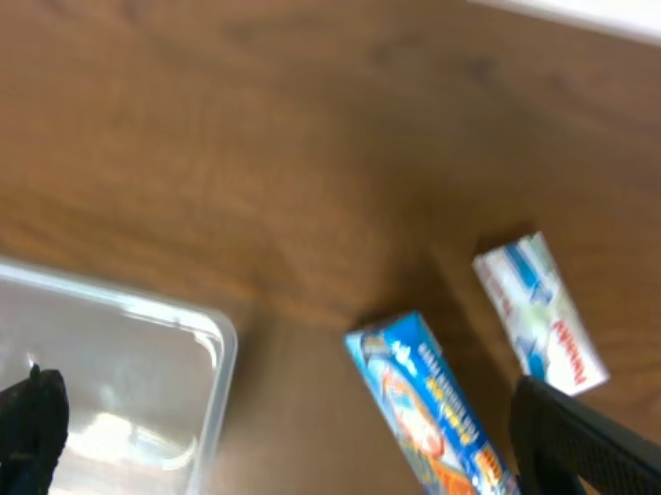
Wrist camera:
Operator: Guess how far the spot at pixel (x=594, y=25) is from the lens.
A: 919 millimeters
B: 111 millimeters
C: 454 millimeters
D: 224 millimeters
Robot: C
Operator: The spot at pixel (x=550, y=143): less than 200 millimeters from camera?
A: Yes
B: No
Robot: B
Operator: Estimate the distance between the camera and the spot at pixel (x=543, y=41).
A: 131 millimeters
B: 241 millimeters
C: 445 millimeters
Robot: C
